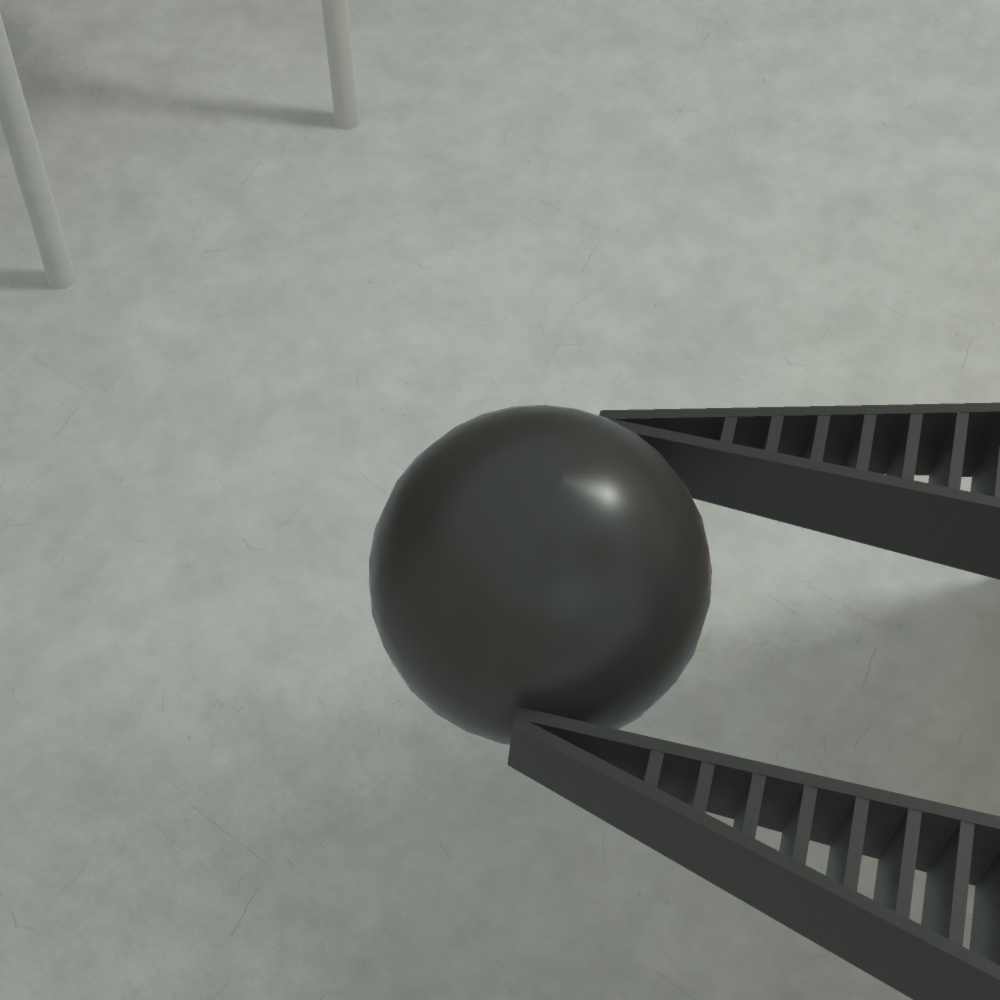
Q: More than 100 cm between the camera and the spot at pixel (0, 162)?
A: Yes.
Q: I'm wondering how far the spot at pixel (0, 162) is from the ball seen at (539, 571). Use centimetres. Tell me briefly.
A: 175 cm
Q: please estimate depth for the spot at pixel (669, 587)
Use centimetres. Tell me briefly.
A: 31 cm, roughly.
Q: Where along the depth axis is the ball seen at (539, 571), counting from the camera, in centimetres? Tell me briefly.
A: Depth: 30 cm.
Q: From the camera, how far is the spot at pixel (582, 680), in centimetres? Tell me briefly.
A: Around 31 cm.
Q: I want to know how far the spot at pixel (173, 365) is from the camera. Use centimetres. Answer in a sentence.
A: The spot at pixel (173, 365) sits about 171 cm away.
Q: Compute the depth of the spot at pixel (143, 130) in camera coordinates. Use centimetres. Tell me briefly.
A: About 195 cm.
